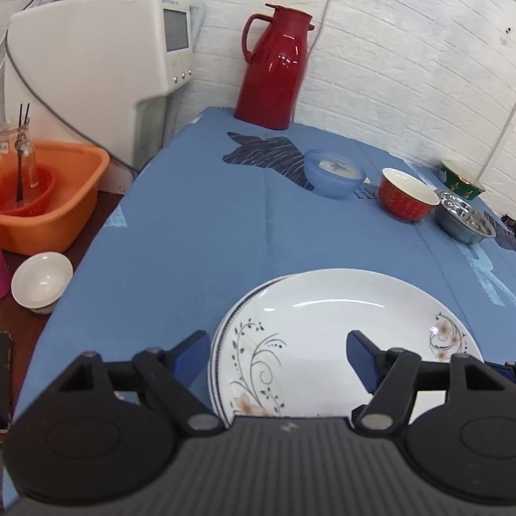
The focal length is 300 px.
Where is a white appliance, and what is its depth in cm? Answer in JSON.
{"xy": [109, 65], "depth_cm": 38.9}
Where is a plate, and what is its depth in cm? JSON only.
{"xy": [270, 330], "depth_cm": 17.9}
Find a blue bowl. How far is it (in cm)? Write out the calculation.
Position in the image: (334, 176)
Opposite edges: (304, 163), (358, 187)
Span in pixels = sqrt((358 - 304)**2 + (187 - 163)**2) = 59 px
Physical span ~ 8.9 cm
Depth = focal length * physical span / span in pixels = 300 * 8.9 / 59 = 45.3 cm
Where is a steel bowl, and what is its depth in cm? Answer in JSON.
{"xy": [449, 215], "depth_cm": 46.3}
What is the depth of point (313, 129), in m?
0.74
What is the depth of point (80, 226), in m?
0.44
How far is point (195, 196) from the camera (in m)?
0.35
